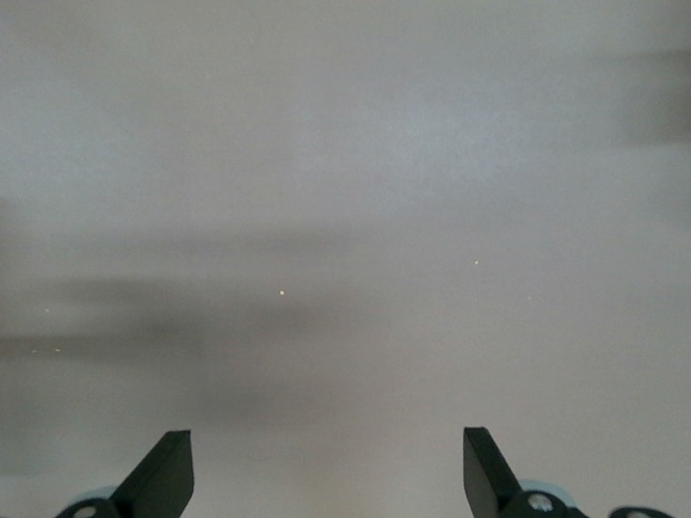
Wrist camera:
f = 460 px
<question>From where the camera stands, is the spot at pixel 247,110 or the spot at pixel 119,473 closer?</question>
<answer>The spot at pixel 247,110</answer>
<question>The spot at pixel 420,511 is further than the spot at pixel 326,1 by how much? Report lengths in cm.</question>
<answer>About 10.1 centimeters</answer>
<question>Find the distance between the spot at pixel 165,356 and the camera. Report lengths in cm.</question>
<answer>About 61.0 centimeters</answer>
<question>distance camera the spot at pixel 568,446
Report lengths in cm.</question>
<answer>About 59.6 centimeters</answer>
<question>Has the spot at pixel 242,345 got more than 31 centimeters of space between it and the camera?</question>
<answer>Yes</answer>
<question>If I drew a straight line from the spot at pixel 247,110 to the spot at pixel 242,345, how long would it be? Report lengths in cm.</question>
<answer>About 29.2 centimeters</answer>
